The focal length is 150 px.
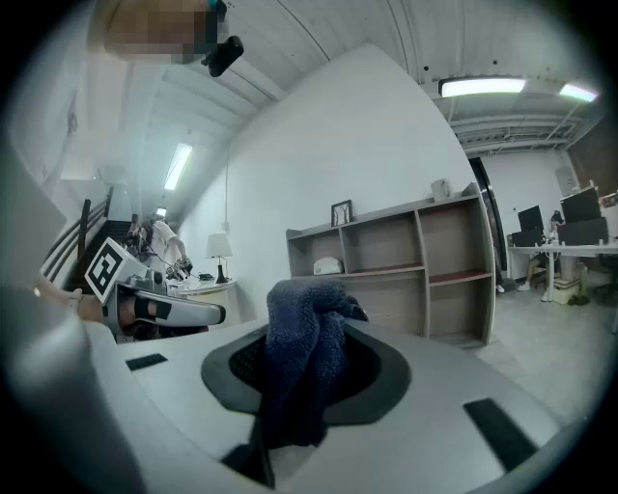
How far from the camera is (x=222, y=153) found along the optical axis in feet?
5.987

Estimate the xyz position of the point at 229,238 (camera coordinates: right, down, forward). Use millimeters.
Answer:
(-882, -62, 1481)

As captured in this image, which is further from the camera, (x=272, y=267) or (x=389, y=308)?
(x=272, y=267)

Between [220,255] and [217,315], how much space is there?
3.324 ft

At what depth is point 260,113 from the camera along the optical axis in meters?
1.341

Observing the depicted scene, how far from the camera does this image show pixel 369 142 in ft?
2.219

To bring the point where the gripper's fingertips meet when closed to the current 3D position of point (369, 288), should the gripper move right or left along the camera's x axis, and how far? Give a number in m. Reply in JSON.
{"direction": "right", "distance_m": 0.300}

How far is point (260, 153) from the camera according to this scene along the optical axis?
1.232m

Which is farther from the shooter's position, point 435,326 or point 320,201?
point 320,201

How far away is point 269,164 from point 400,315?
1387 millimetres

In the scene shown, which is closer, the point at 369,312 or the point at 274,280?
the point at 369,312

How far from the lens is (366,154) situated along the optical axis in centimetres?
68.8

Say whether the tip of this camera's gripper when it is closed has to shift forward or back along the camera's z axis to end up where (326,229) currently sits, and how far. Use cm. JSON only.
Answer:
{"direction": "forward", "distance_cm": 56.1}

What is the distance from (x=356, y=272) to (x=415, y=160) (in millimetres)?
604

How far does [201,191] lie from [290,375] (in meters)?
3.206

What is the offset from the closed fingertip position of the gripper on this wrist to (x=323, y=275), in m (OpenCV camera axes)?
(0.074, 0.096, 0.583)

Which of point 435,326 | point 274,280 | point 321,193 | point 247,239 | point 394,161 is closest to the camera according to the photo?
point 435,326

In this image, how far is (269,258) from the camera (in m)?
1.086

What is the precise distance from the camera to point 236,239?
1392 millimetres

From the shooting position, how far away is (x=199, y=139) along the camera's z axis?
1518 mm

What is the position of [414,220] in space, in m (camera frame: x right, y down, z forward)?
(0.419, -0.096, 0.508)

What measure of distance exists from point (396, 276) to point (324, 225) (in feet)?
1.505

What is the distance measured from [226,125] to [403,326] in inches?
104.27

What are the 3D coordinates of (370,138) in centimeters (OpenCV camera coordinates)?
(33.5, -58.9, 67.2)

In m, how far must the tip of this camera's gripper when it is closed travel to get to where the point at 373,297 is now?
0.672

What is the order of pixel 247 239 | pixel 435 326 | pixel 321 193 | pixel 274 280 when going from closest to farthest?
pixel 435 326, pixel 321 193, pixel 274 280, pixel 247 239

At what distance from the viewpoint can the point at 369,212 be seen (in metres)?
0.685
